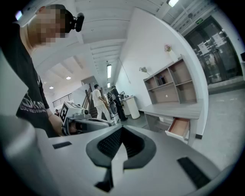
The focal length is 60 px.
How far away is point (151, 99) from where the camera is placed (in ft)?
3.78

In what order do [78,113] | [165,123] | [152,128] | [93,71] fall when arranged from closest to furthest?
[78,113]
[165,123]
[152,128]
[93,71]

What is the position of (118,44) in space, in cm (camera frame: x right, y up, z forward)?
(-15.5, 188.8, 161.0)

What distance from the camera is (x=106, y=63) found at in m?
2.40

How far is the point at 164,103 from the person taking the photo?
2.907 feet

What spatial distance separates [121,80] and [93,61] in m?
1.62

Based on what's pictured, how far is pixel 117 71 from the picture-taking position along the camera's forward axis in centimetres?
303.2

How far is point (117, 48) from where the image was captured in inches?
69.22

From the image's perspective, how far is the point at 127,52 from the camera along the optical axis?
156.3 centimetres

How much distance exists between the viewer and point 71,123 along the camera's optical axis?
14.6 cm

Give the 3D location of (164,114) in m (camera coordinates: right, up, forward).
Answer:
(0.490, -0.187, 0.575)

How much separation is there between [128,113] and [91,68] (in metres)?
2.57

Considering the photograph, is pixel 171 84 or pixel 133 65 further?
pixel 133 65

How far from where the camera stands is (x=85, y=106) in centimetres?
332.4

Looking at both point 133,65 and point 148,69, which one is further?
point 133,65

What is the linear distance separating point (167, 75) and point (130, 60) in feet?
4.14

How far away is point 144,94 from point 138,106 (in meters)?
0.78
